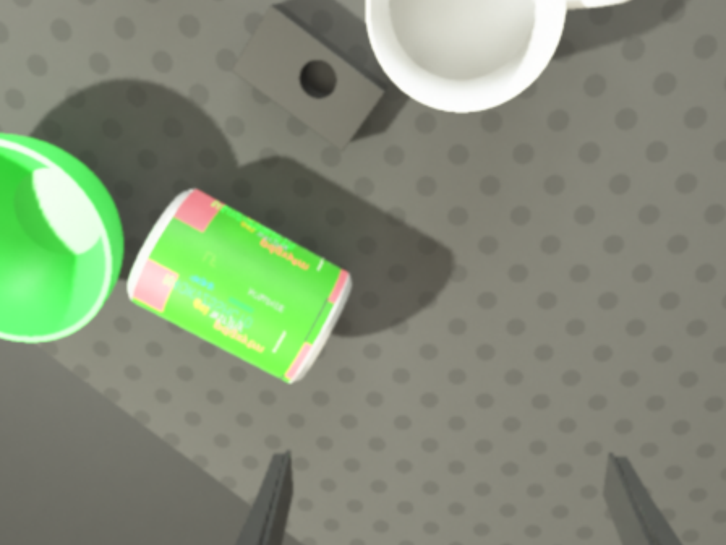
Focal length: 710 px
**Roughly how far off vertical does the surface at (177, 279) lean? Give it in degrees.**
approx. 82 degrees

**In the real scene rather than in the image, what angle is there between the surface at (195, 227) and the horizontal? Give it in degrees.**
approx. 55 degrees

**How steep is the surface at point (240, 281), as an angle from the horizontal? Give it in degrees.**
approx. 32 degrees

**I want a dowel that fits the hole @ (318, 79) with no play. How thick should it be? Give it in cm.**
approx. 2.0 cm

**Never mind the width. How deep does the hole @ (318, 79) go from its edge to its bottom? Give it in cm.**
approx. 2.0 cm

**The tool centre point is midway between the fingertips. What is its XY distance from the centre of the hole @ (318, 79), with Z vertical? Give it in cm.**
approx. 9.0 cm

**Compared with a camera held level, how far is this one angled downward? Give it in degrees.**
approx. 66 degrees

